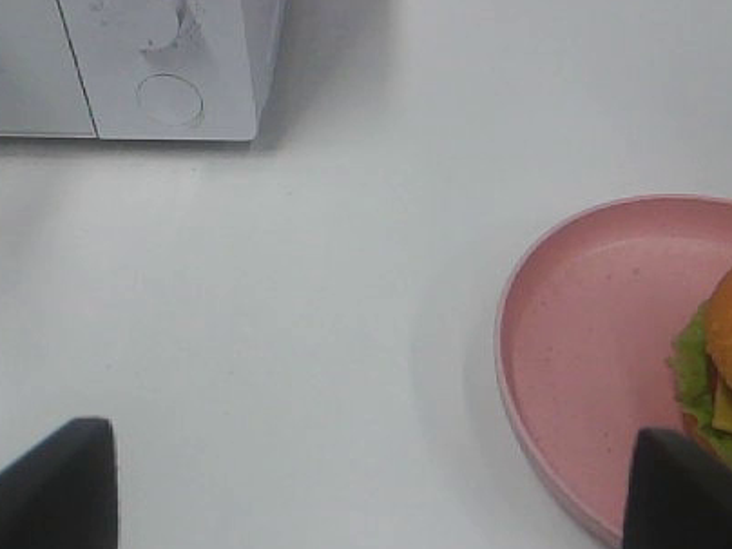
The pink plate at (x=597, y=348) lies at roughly 42.7 centimetres from the camera.
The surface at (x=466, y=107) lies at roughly 56.1 centimetres from the camera.
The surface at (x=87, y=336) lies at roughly 44.6 centimetres from the camera.
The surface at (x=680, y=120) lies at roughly 55.1 centimetres from the camera.
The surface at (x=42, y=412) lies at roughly 41.7 centimetres from the camera.
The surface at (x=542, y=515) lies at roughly 37.8 centimetres from the camera.
